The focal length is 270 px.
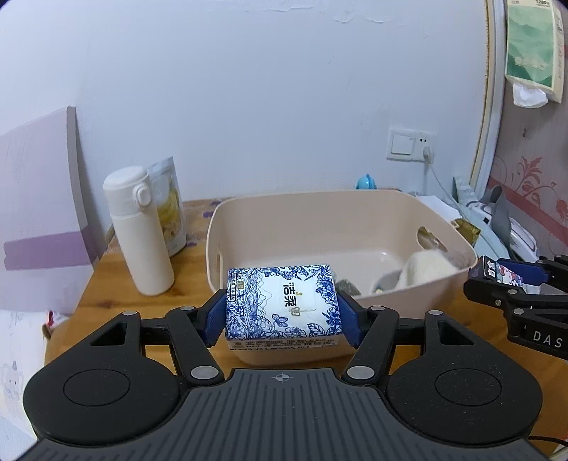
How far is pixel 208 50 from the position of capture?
45.1 centimetres

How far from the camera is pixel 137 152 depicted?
53.2 centimetres

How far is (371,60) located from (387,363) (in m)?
0.667

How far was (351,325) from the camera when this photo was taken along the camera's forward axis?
10.9cm

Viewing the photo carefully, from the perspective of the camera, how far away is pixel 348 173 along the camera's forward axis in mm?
668

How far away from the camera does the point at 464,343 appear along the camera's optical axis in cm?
6.7

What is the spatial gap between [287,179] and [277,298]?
53.9cm

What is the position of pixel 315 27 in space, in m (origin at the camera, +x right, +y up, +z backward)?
(0.072, 0.459, -0.458)

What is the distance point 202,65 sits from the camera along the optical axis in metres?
0.465

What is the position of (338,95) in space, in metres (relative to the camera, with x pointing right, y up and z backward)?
(0.132, 0.323, -0.556)

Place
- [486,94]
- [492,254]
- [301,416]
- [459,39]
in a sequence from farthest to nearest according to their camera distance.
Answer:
1. [486,94]
2. [459,39]
3. [492,254]
4. [301,416]

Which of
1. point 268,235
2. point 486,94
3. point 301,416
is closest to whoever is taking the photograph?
point 301,416

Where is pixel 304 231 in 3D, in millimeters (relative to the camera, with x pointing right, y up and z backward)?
(32, 1, -400)

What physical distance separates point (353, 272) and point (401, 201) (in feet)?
0.449

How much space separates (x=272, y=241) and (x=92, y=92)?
21.17 inches

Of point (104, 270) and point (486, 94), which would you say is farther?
point (486, 94)

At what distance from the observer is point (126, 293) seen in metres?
0.353

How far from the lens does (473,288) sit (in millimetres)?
164

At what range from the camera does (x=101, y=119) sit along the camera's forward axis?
0.467 m

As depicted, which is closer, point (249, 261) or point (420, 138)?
point (249, 261)

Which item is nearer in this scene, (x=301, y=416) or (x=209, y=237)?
(x=301, y=416)

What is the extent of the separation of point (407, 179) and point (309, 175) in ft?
1.009

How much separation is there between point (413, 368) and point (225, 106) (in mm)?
586
